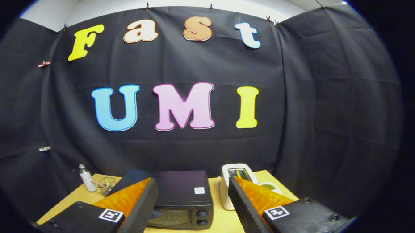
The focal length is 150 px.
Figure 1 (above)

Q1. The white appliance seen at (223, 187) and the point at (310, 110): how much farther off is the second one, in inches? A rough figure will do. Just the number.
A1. 15

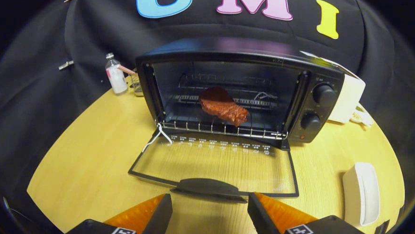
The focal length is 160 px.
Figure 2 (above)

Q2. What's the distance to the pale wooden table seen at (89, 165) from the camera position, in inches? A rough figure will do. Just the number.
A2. 10

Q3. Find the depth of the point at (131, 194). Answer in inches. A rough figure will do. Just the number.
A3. 8

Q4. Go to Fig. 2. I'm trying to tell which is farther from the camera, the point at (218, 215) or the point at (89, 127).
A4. point at (89, 127)

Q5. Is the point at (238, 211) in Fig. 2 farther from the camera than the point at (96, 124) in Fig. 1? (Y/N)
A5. N

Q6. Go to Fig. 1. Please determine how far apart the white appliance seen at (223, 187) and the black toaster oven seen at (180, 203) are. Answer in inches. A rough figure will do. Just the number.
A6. 10

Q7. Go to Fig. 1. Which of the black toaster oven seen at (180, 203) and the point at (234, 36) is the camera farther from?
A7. point at (234, 36)

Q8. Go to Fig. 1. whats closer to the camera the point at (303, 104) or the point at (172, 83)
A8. point at (172, 83)

